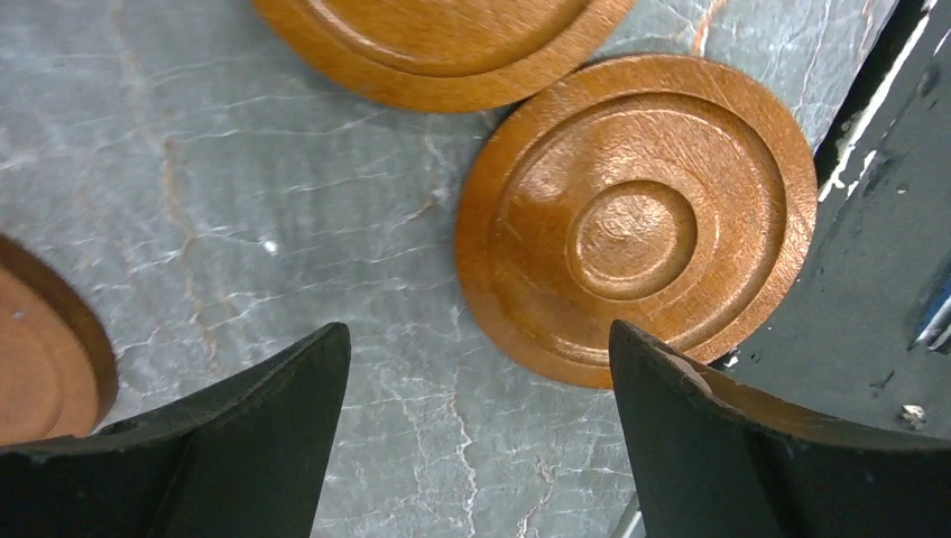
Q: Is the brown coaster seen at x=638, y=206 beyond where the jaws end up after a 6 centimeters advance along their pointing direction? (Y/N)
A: N
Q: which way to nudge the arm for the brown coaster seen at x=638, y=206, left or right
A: right
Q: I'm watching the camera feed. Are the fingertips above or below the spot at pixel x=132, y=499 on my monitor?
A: above
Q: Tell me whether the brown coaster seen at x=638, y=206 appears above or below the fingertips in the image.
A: above
